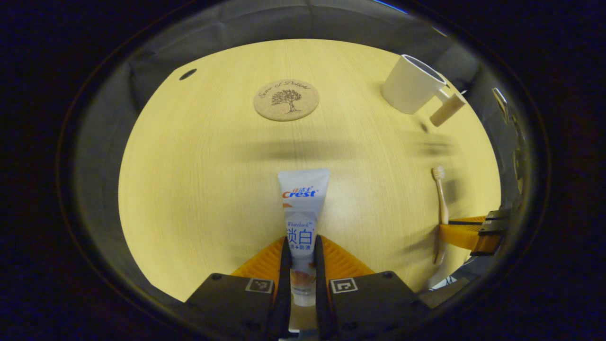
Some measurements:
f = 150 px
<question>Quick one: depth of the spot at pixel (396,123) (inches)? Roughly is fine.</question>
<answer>It's about 8 in away.</answer>
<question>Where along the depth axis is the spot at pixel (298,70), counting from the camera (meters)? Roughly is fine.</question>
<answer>Looks like 0.24 m.</answer>
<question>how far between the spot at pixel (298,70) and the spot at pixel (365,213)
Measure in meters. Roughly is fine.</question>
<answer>0.32 m</answer>
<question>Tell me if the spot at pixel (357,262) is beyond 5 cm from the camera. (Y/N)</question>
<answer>Y.</answer>
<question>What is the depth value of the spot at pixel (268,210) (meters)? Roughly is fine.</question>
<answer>Roughly 0.17 m.</answer>
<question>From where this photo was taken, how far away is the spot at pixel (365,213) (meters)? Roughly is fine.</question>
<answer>0.17 m or so.</answer>
